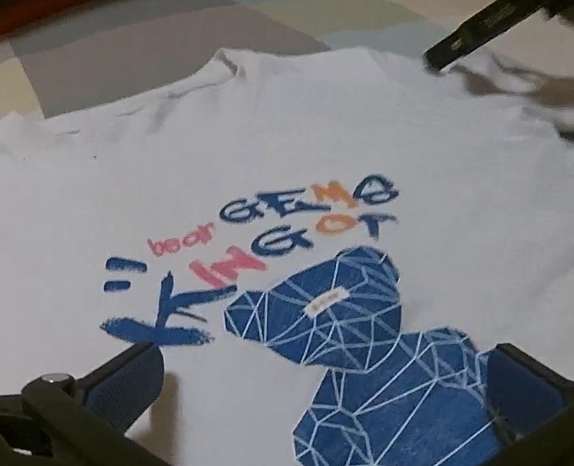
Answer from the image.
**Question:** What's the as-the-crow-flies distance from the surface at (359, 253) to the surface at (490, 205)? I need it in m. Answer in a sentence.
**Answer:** The straight-line distance between the surface at (359, 253) and the surface at (490, 205) is 0.081 m.

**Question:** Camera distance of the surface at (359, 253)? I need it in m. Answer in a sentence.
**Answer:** The range from the camera to the surface at (359, 253) is 0.204 m.

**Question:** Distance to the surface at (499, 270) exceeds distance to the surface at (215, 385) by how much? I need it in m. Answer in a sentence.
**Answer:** Depth-wise, the surface at (499, 270) exceeds the surface at (215, 385) by 0.045 m.

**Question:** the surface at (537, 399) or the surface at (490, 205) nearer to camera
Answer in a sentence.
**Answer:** Weighing the surface at (537, 399) against the surface at (490, 205) for camera distance, the nearer is the surface at (537, 399).

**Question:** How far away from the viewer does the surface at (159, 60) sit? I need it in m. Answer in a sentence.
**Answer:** The depth of the surface at (159, 60) is 0.362 m.

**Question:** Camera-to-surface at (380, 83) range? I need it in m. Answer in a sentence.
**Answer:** From where the picture was taken, the surface at (380, 83) is about 0.337 m away.

